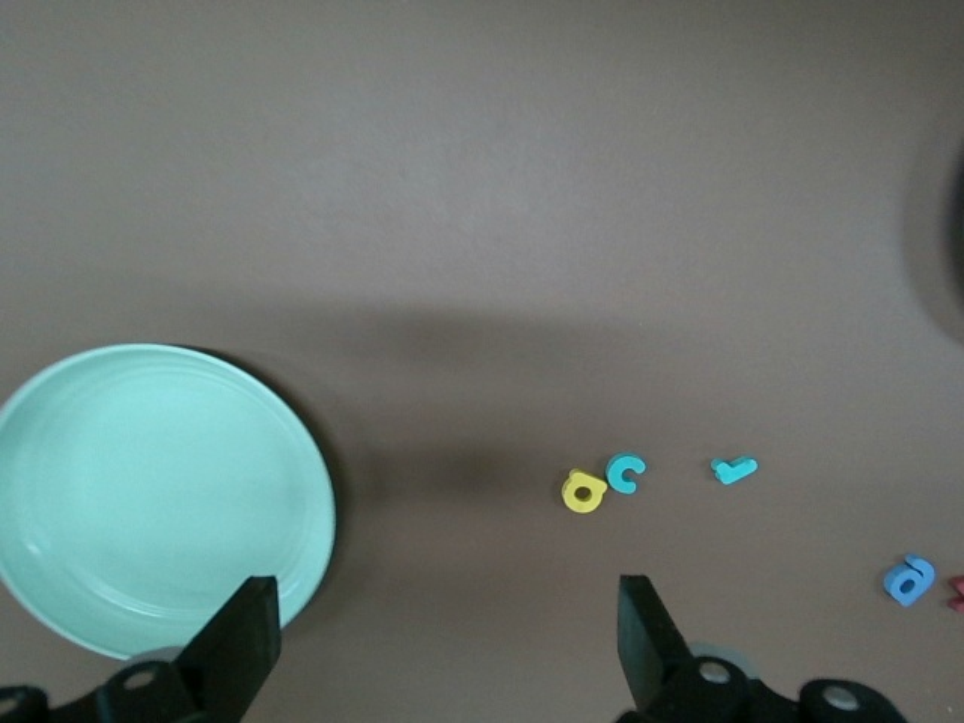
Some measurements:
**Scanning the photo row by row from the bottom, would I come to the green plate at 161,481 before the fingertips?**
no

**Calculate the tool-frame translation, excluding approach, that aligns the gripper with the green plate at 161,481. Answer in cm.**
18.7 cm to the left, then 2.3 cm down

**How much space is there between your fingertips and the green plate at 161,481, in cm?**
26.5 cm

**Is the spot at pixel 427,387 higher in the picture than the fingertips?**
yes

